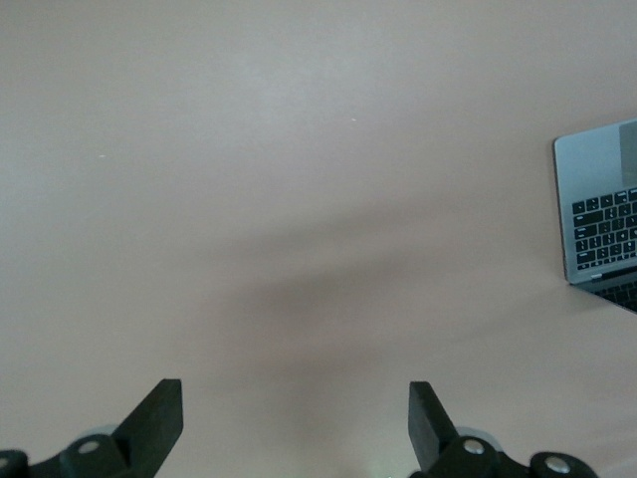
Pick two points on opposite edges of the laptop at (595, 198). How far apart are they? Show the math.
True size ≈ 23.1 cm
Endpoints: (595, 128), (595, 294)
Size in the image = 294 − 128 = 166 px
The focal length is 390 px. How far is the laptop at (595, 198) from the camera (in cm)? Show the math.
Distance from the camera = focal length × true size ÷ size in the image = 390 × 23.1 ÷ 166 = 54.3 cm
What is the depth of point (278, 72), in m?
0.479
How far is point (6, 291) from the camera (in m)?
0.540
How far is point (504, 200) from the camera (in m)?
0.523
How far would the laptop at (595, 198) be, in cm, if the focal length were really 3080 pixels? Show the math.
Distance from the camera = focal length × true size ÷ size in the image = 3080 × 23.1 ÷ 166 = 428.6 cm
